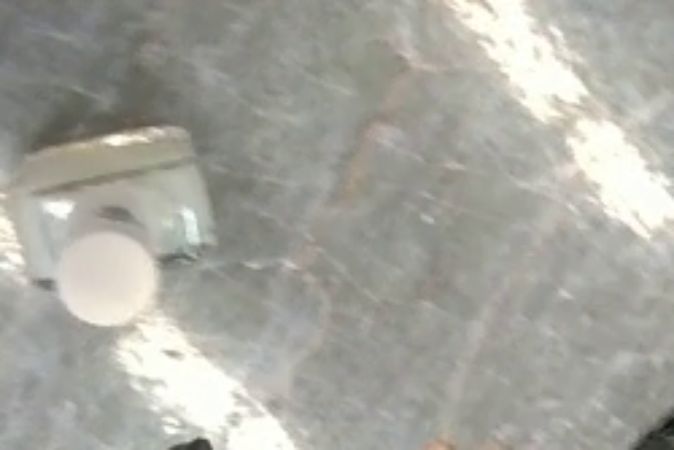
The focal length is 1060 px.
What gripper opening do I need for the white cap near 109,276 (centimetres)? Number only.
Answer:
1.5
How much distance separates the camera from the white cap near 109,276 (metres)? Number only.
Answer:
0.163
